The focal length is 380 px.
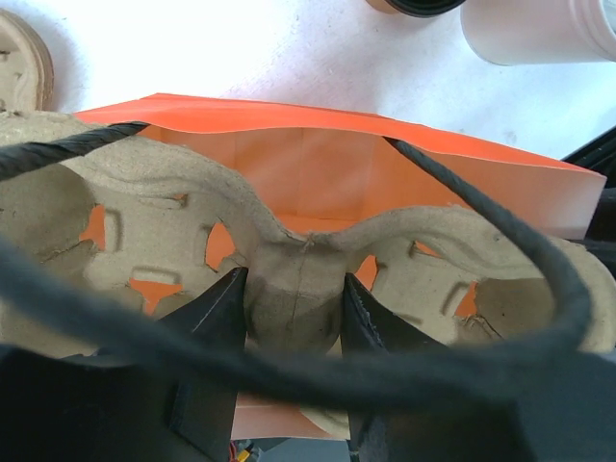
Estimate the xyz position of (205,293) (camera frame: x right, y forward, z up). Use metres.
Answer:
(-0.030, 0.114, -0.017)

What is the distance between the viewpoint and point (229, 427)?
0.111 metres

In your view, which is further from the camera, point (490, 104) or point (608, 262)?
point (490, 104)

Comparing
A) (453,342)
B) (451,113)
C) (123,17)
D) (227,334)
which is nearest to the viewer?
(227,334)

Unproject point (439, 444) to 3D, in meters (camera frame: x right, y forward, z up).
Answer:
(0.015, 0.043, -0.024)

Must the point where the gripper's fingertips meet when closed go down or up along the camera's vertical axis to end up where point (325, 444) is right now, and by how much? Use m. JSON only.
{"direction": "down", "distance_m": 0.286}

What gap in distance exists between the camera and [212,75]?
0.339m

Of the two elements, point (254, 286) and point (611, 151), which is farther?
point (611, 151)

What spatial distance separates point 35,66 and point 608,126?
53.8 cm

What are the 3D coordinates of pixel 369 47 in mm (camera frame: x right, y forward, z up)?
(58, 346, 173)

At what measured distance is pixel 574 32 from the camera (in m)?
0.235

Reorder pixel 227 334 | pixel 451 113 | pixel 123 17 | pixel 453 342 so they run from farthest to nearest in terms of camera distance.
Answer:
pixel 451 113, pixel 123 17, pixel 453 342, pixel 227 334

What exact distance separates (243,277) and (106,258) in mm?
63

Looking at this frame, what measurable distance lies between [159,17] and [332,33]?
0.150 meters

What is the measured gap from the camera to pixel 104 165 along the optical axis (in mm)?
103

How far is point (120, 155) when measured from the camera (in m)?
0.103

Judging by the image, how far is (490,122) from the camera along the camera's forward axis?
38.7 centimetres

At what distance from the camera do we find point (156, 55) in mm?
328

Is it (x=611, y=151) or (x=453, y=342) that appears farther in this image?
(x=611, y=151)

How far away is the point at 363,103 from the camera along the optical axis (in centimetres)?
36.5

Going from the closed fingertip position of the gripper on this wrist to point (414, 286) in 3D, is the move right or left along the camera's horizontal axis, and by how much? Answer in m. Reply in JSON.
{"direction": "right", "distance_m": 0.045}

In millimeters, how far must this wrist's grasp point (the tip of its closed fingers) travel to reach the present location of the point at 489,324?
83

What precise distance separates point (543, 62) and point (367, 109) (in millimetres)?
148

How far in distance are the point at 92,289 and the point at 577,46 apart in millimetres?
316

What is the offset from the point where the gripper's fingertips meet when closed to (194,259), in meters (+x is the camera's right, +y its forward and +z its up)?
(-0.039, 0.001, 0.008)

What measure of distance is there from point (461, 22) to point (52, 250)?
375mm

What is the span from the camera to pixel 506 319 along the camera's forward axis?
0.485ft
